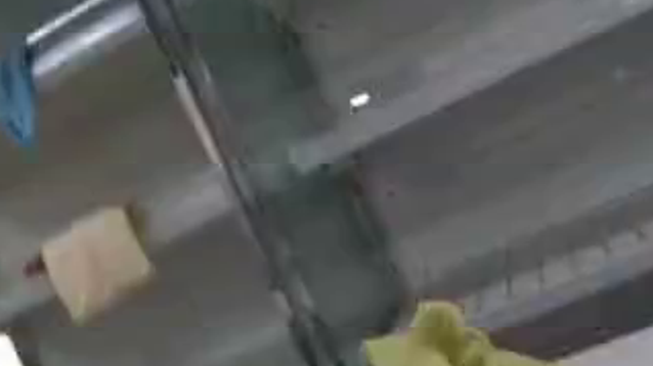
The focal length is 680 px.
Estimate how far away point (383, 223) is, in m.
1.463
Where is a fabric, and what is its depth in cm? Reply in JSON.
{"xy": [97, 260], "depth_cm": 118.8}
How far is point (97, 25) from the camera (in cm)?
117.4
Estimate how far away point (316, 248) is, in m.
1.123
